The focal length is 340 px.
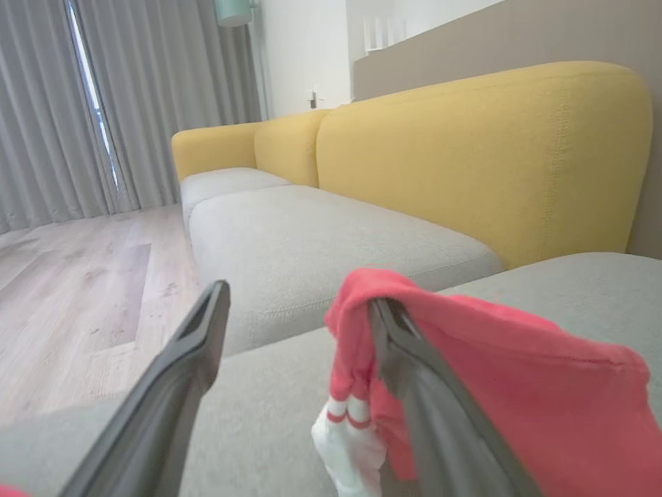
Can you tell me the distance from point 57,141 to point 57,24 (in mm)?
932

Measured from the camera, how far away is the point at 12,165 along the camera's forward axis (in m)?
2.642

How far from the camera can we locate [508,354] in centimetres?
11.8

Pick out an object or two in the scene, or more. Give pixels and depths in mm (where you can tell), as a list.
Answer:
- yellow backrest [477, 151]: 791 mm
- red cloth [547, 387]

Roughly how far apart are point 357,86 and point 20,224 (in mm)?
3131

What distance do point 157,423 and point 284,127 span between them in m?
1.997

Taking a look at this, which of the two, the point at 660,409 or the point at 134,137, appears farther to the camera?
the point at 134,137

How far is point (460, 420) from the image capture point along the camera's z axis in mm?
63

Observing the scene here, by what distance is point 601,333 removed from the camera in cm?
35.1

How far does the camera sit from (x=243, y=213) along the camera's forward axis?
40.67 inches

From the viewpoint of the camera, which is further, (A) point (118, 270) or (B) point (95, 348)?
(A) point (118, 270)

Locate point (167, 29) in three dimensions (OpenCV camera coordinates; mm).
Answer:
(-1438, -1937, 2909)

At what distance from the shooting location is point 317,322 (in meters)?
0.537

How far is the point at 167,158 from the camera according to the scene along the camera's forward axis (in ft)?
10.335

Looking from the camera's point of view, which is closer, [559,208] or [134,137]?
[559,208]

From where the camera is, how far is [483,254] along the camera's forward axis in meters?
0.709

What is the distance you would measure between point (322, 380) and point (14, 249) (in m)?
2.905

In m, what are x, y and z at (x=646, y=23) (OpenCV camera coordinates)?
(0.636, -0.454, 0.727)
